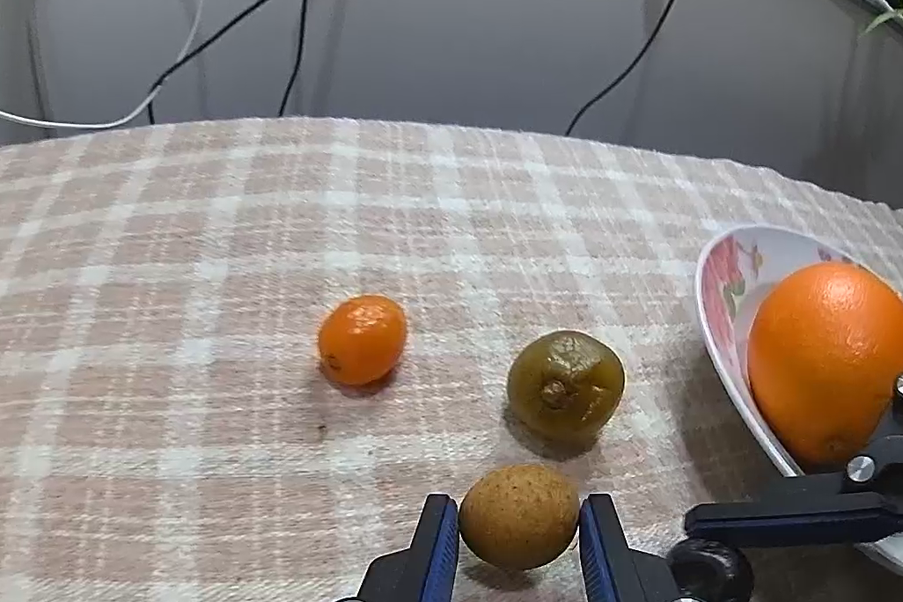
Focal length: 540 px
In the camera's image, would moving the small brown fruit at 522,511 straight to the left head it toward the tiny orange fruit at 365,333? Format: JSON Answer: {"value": "yes"}
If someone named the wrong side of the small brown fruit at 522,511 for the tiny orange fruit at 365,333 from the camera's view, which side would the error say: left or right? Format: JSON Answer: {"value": "right"}
